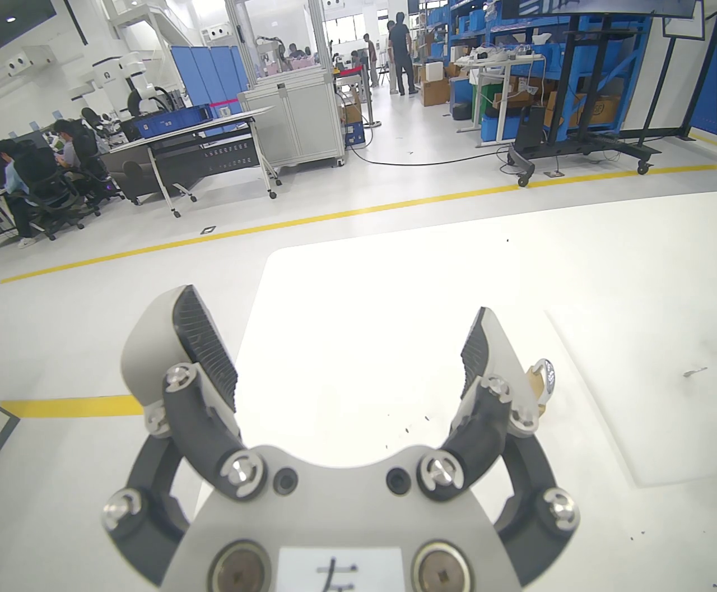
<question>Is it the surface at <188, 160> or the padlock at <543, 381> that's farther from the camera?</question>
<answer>the surface at <188, 160></answer>
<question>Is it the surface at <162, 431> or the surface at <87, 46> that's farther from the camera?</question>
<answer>the surface at <87, 46></answer>
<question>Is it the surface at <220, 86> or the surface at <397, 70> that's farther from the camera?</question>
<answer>the surface at <397, 70></answer>
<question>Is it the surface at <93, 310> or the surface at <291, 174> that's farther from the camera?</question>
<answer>the surface at <291, 174></answer>
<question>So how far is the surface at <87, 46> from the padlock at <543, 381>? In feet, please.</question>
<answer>15.8 ft</answer>
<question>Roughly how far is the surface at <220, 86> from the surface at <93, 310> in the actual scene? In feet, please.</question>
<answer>8.7 ft</answer>
